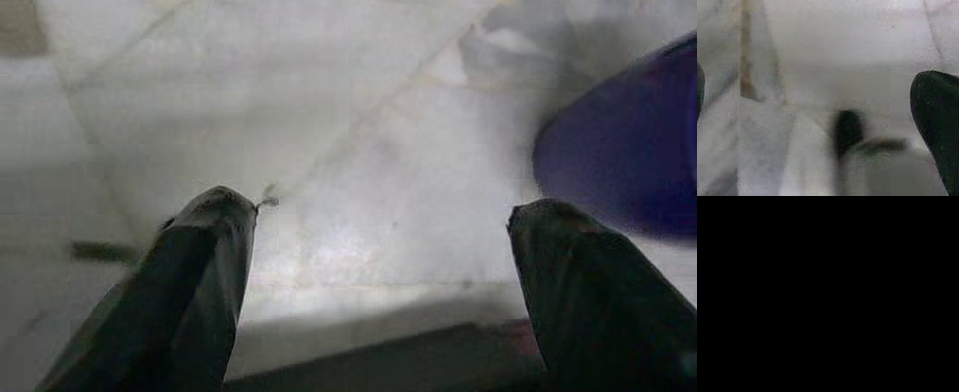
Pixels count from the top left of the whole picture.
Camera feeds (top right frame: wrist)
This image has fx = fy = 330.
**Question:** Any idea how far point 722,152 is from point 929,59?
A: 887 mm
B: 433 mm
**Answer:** B: 433 mm

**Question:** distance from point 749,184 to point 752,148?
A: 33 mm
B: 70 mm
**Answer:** B: 70 mm

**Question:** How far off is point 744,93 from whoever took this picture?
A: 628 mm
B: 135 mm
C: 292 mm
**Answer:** A: 628 mm

